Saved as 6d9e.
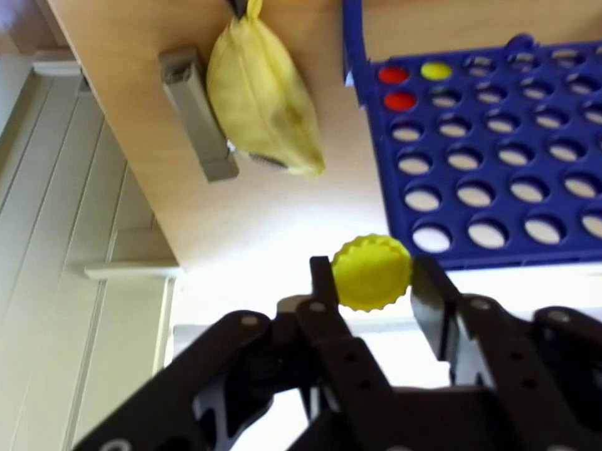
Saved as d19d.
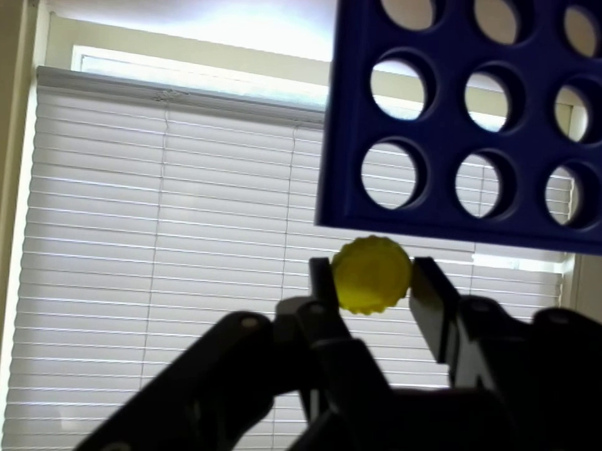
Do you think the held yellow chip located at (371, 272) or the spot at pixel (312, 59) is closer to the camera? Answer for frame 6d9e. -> Closer: the held yellow chip located at (371, 272)
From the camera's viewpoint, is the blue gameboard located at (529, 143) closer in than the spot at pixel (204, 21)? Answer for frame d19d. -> Yes.
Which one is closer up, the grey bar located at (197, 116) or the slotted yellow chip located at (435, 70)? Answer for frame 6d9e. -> It's the slotted yellow chip.
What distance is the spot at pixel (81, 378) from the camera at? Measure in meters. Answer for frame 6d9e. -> The spot at pixel (81, 378) sits about 0.776 metres away.
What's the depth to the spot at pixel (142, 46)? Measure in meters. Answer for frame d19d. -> Somewhere near 0.693 metres.
